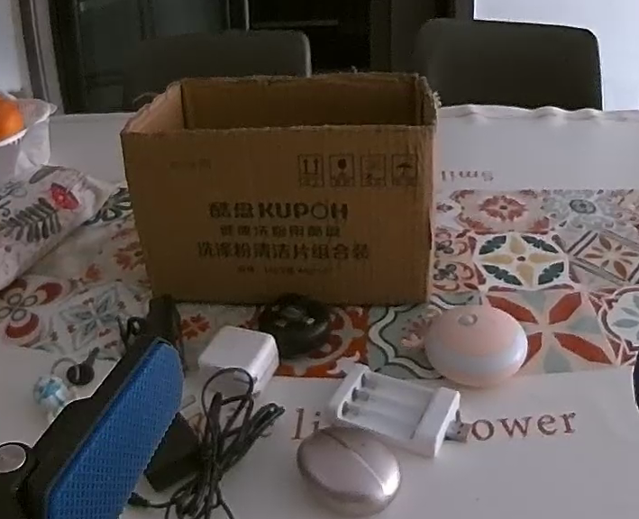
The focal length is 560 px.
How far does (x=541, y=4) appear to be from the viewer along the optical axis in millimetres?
1456

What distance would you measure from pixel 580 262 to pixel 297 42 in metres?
0.637

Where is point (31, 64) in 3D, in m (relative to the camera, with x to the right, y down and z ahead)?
(-1.096, -0.666, 1.771)

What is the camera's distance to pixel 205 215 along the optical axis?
41.1 cm

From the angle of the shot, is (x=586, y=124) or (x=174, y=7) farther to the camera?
(x=174, y=7)

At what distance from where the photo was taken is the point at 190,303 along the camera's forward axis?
0.469 m

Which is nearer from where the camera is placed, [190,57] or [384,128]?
[384,128]

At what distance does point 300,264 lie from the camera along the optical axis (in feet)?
1.393

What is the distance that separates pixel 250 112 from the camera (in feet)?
1.674

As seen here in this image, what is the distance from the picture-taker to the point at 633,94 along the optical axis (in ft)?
5.172

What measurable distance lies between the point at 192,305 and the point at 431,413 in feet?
0.748

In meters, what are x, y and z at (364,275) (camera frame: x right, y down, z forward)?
(0.034, 0.012, 0.422)

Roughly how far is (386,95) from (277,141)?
0.160 meters

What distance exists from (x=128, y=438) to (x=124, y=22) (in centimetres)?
199.1

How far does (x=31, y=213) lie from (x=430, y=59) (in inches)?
30.59

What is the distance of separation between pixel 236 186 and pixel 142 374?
11.88 inches

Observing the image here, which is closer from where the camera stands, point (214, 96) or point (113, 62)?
point (214, 96)

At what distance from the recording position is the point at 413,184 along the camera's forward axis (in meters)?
0.374

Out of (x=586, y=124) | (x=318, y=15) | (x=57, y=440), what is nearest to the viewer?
(x=57, y=440)

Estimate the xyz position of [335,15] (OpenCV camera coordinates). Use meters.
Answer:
(0.070, -1.452, 3.109)

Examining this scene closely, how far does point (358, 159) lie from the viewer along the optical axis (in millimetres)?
369

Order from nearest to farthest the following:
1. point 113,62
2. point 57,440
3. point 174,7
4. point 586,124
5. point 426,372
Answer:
point 57,440, point 426,372, point 586,124, point 174,7, point 113,62

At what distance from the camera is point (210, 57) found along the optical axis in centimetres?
93.4
